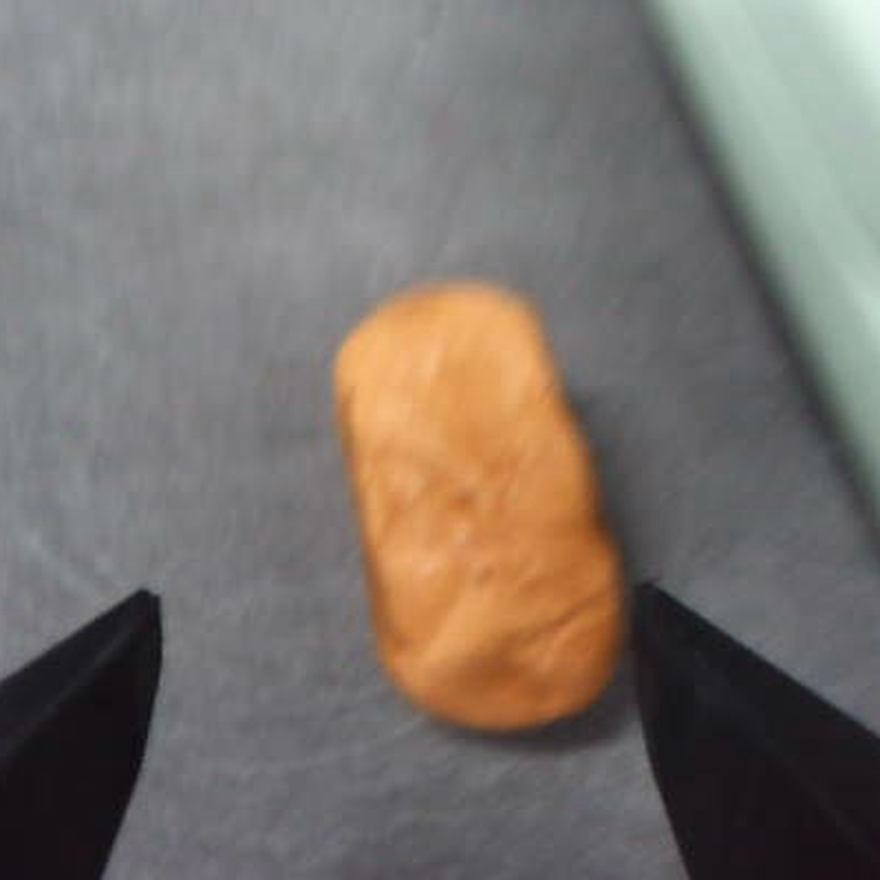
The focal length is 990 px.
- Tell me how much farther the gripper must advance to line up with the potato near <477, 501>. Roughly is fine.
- 0.06 m.
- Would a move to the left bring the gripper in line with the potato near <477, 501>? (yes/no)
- No.
